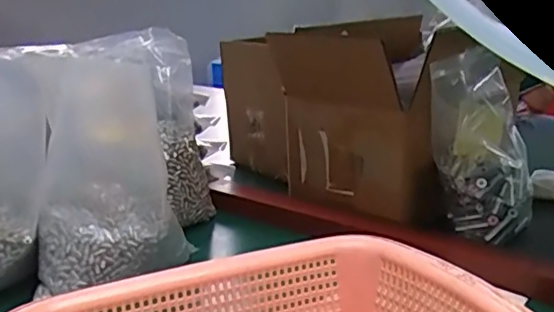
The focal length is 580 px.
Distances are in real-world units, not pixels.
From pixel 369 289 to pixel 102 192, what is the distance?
0.267 meters

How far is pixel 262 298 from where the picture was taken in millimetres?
434

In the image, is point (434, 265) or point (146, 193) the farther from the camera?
point (146, 193)

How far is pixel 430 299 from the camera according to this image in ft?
1.310

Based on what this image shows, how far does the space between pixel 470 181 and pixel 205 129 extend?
36.8 cm

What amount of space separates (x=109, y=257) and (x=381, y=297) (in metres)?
0.225

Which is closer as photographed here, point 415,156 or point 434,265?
point 434,265

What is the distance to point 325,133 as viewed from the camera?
670 mm

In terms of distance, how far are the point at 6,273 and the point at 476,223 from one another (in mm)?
454

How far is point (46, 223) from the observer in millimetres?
493

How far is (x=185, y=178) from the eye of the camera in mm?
631

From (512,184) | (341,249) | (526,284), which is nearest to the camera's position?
(341,249)

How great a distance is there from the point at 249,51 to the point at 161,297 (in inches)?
20.62

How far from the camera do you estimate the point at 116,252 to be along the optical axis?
0.483 m

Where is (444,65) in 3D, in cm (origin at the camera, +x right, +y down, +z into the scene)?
(16.5, -8.9, 57.0)

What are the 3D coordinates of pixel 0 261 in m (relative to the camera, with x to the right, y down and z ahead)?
(-0.233, 0.089, 0.489)

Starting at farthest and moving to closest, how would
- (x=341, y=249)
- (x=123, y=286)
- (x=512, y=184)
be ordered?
(x=512, y=184), (x=341, y=249), (x=123, y=286)

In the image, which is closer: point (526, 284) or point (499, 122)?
point (526, 284)

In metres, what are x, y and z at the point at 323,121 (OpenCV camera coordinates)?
(0.054, -0.040, 0.667)

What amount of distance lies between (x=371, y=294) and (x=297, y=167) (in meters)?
0.273

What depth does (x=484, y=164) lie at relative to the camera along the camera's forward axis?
593 mm

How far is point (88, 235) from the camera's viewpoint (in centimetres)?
48.2

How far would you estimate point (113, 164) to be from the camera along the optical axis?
1.793 ft
